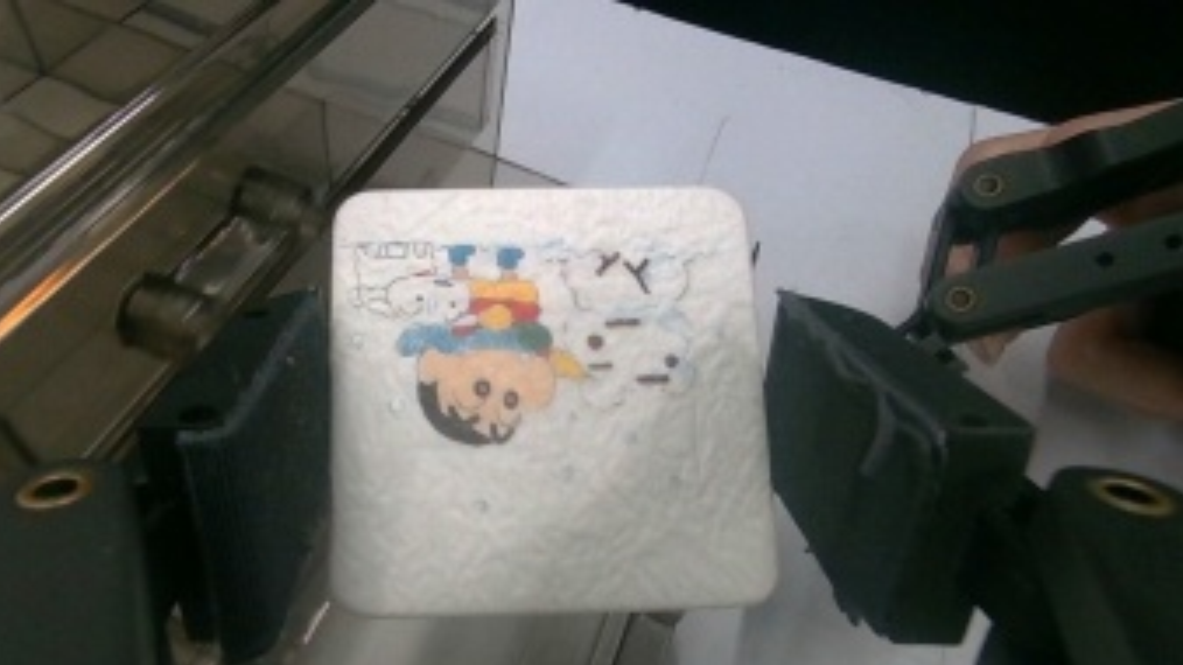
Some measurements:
Q1. Grasp planning: width of the small white card located at x=551, y=460 (mm)? No need to be exact. Digits only.
A1. 53

